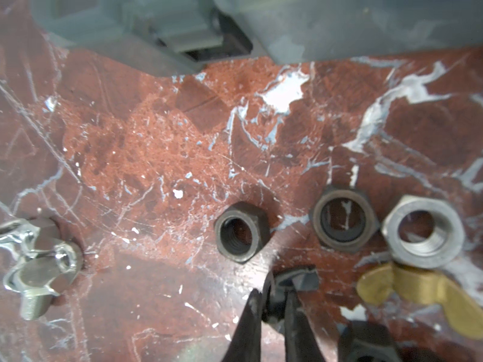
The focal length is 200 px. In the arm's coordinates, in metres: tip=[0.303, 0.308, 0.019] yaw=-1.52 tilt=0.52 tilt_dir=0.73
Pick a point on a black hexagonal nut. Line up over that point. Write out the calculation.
Black hexagonal nut: at (234, 249)
Going straight down, the gripper lands at: (268, 298)
Offset right in the picture ≈ -0.016 m
Offset up in the picture ≈ 0.020 m
Picture right, in the arm's axes = (cos(yaw), sin(yaw)) = (cos(-1.52), sin(-1.52)) = (0.051, -0.999)
Picture up, in the arm's axes = (-sin(yaw), cos(yaw)) = (0.999, 0.051)
Move = offset right × picture right + offset up × picture up = -0.016 × (0.051, -0.999) + 0.020 × (0.999, 0.051) = (0.019, 0.017) m
New position = tip + move = (0.303, 0.308) + (0.019, 0.017) = (0.322, 0.325) m
Distance to move = √(0.019² + 0.017²) = 0.025 m
Lined up before moving (within 0.02 m)? 0.025 ≥ 0.02, so no
